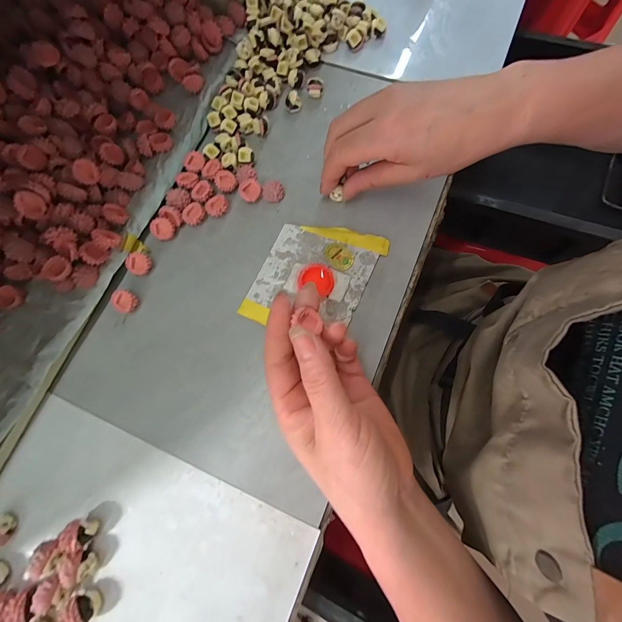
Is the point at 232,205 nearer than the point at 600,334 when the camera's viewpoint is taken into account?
No

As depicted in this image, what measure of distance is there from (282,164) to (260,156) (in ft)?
0.081

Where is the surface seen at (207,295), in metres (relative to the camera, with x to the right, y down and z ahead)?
(-0.091, -0.014, 0.264)

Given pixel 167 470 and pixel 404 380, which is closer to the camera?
pixel 167 470

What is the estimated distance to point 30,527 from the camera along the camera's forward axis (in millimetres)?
227

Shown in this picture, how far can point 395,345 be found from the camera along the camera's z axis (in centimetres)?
37.8

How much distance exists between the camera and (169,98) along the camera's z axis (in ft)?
1.001

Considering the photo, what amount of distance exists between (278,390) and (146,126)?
0.280 metres

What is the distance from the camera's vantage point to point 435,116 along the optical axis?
196 mm

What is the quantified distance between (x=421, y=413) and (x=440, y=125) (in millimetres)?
286

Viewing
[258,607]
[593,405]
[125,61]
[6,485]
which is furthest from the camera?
[125,61]

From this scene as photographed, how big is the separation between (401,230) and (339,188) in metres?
0.066

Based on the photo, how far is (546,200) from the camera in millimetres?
620

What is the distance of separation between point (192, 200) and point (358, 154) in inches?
6.15

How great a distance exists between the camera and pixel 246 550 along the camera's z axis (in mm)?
215

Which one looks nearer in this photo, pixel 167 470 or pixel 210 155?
pixel 167 470

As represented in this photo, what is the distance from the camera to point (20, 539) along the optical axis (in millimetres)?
225

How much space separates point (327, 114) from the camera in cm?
30.7

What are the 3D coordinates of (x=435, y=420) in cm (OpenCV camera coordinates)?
(14.0, 12.3, 33.9)

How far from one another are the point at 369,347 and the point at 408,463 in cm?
8.7

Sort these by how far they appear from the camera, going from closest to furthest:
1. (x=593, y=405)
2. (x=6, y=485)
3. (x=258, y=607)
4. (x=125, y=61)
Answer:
(x=593, y=405) < (x=258, y=607) < (x=6, y=485) < (x=125, y=61)

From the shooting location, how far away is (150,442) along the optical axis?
0.779 ft

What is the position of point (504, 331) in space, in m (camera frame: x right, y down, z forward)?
(0.169, 0.018, 0.263)
